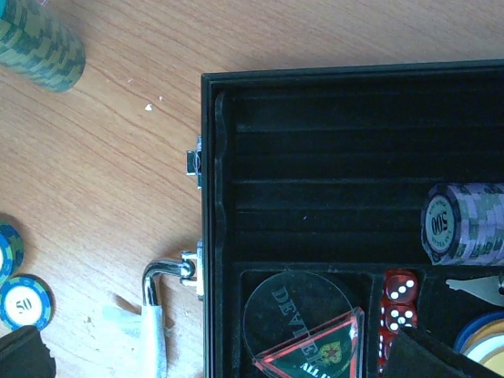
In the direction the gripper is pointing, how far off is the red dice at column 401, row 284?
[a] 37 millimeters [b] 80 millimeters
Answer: [b]
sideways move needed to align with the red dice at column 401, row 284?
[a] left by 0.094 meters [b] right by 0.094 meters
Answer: [b]
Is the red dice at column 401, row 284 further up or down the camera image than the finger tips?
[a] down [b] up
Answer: [b]
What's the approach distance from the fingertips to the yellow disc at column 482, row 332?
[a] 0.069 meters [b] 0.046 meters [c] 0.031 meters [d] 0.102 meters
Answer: [a]
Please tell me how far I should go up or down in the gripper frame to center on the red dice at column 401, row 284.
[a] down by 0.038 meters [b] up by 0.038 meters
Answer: [a]
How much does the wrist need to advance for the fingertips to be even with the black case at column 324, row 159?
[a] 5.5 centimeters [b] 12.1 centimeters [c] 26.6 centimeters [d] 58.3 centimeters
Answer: [b]
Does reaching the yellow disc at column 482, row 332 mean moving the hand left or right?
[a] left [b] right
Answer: [b]
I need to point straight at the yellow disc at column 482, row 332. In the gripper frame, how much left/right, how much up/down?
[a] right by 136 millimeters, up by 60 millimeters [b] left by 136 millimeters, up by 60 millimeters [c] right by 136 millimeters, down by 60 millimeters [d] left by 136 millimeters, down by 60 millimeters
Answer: [c]
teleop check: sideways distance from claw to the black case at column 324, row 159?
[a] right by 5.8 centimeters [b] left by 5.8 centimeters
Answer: [a]
